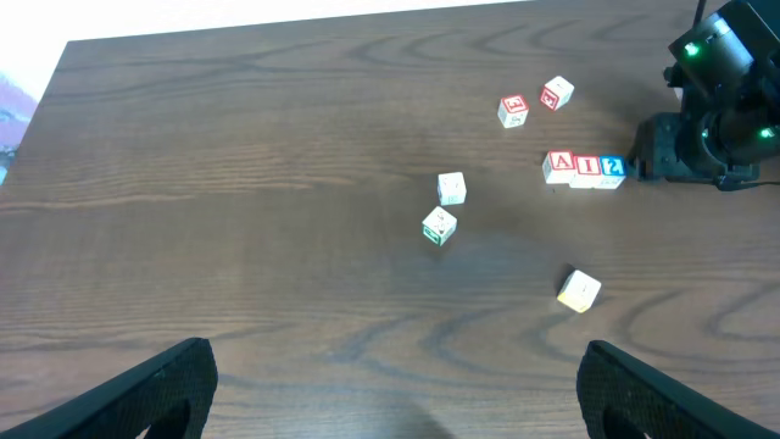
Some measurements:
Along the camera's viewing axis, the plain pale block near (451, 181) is 19.4in out.
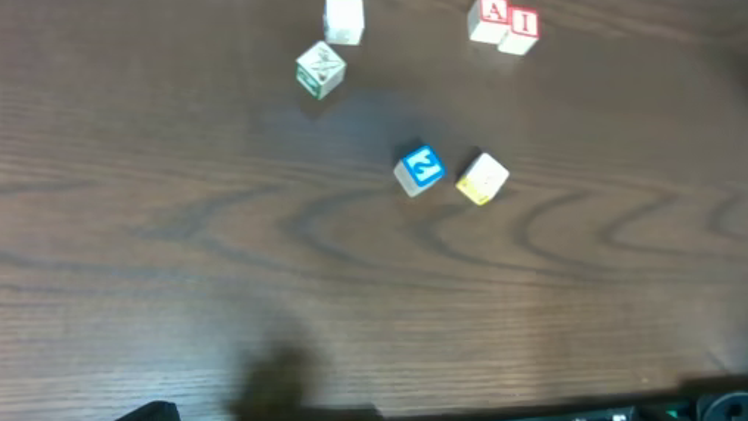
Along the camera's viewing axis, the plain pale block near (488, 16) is 17.6in out.
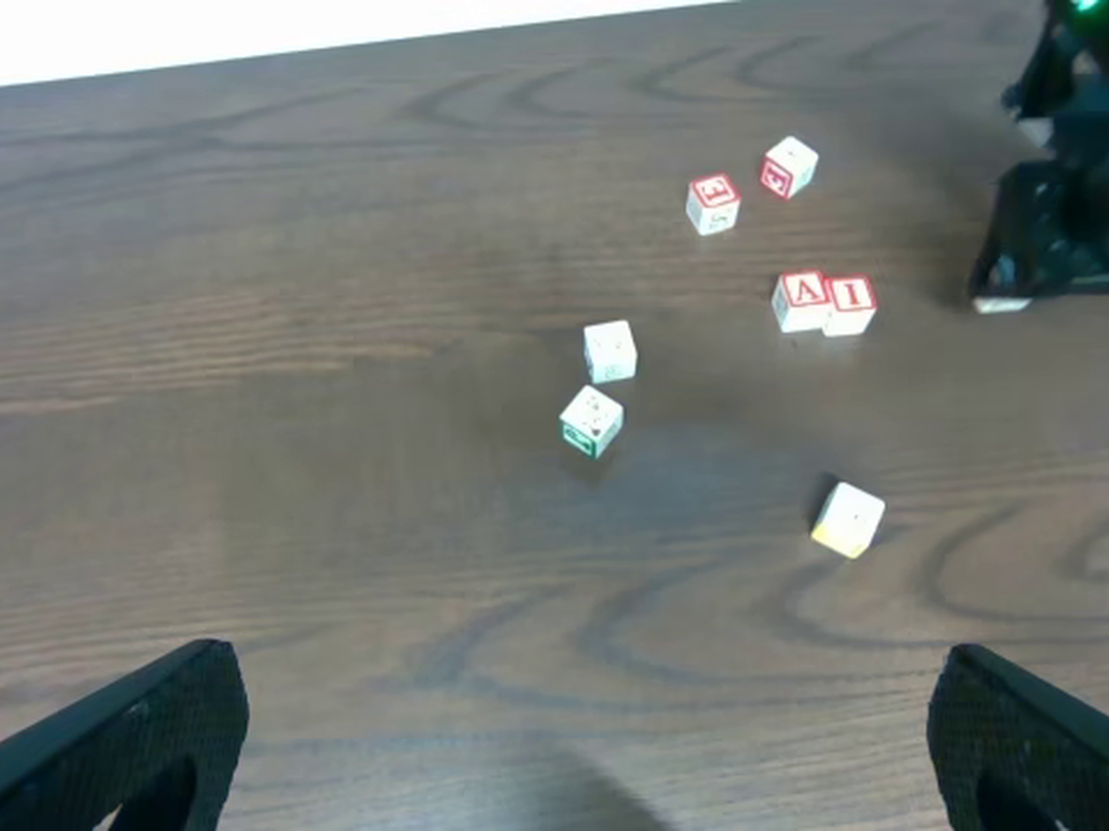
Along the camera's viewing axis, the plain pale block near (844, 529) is 17.7in out.
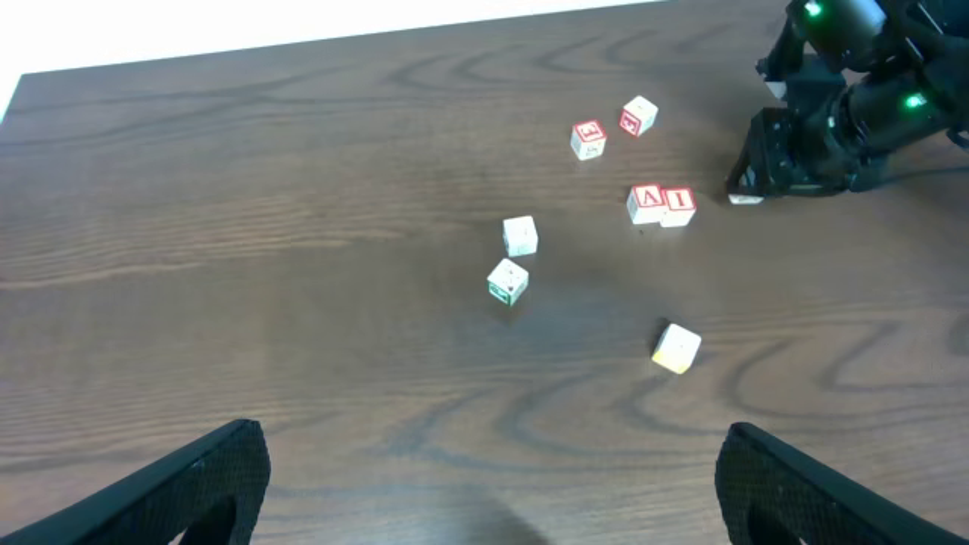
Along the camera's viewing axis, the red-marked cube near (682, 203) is 20.4in out.
